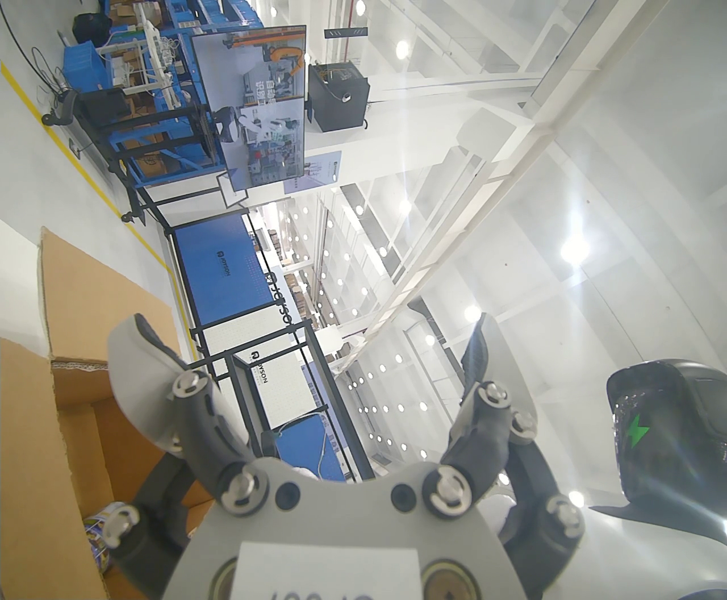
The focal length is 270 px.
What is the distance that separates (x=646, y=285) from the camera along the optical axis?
3450 mm

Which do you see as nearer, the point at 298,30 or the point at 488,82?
the point at 298,30

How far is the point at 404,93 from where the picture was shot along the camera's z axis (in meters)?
3.385

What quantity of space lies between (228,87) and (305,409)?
305.8 centimetres

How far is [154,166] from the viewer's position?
2762mm

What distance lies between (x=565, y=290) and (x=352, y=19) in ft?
17.557

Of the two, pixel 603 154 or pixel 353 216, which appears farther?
pixel 353 216

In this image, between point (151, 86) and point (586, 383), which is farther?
point (586, 383)

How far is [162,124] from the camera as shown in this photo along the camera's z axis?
239.7cm

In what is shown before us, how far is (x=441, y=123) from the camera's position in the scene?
3785 mm

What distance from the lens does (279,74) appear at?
2011mm

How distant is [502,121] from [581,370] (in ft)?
12.860

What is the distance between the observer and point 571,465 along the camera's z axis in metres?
4.261

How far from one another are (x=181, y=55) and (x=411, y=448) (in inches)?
300.62

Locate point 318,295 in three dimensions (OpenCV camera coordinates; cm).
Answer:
(-67.2, -22.1, 628.9)

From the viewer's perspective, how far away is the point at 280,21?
419.1 cm

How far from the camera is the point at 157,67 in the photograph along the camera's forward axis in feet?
6.906

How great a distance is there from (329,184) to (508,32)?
3218 mm

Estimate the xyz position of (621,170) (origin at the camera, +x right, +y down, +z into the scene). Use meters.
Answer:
(3.565, -1.746, 3.250)

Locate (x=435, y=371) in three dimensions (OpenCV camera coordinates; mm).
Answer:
(1886, 1426, 5802)

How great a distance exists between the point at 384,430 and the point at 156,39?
7059 millimetres

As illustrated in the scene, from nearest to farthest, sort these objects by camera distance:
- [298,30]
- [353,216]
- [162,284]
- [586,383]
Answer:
[298,30], [162,284], [586,383], [353,216]

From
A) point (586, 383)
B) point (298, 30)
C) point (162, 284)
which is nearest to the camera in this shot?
point (298, 30)
